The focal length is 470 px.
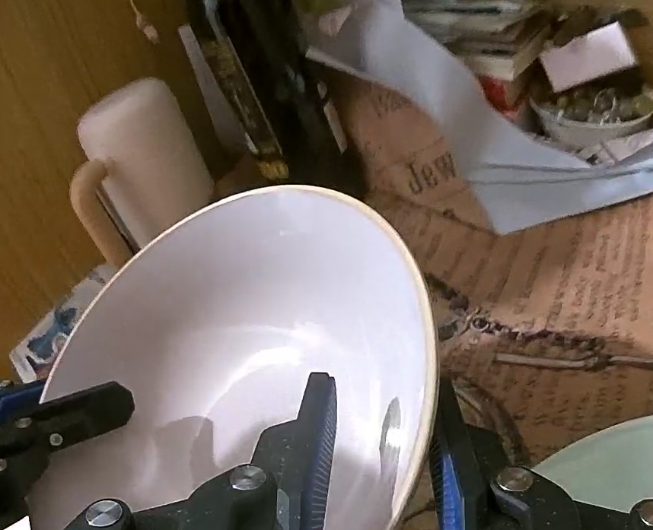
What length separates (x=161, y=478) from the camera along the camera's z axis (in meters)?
0.159

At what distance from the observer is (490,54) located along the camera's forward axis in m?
0.300

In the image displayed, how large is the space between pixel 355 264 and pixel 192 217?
7.3cm

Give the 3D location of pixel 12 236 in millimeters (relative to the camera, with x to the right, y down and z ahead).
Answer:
(-249, -23, 311)

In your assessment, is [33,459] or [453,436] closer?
[453,436]

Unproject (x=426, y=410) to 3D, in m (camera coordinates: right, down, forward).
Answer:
(0.019, 0.028, 0.087)

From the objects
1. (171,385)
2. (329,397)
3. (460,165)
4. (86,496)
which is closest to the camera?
(329,397)

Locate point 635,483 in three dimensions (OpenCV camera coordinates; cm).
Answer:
(10.8, 7.8, 12.7)

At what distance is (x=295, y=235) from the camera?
0.161 meters

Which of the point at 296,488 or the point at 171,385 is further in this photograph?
the point at 171,385

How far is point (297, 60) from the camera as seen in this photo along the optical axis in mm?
292

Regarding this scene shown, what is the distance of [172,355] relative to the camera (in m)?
0.186

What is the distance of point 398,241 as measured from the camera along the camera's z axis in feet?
0.396

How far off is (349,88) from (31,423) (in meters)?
0.292

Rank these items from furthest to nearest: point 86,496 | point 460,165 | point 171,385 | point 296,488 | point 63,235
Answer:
point 63,235, point 460,165, point 171,385, point 86,496, point 296,488

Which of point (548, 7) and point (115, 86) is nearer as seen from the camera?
point (548, 7)

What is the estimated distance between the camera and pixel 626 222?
0.846 ft

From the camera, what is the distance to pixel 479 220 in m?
0.292

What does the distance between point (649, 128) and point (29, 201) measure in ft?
1.576

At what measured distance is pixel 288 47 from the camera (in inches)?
11.25

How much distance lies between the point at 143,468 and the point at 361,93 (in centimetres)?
27.9

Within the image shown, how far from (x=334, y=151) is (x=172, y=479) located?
24.8 cm

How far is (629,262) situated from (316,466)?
9.36 inches
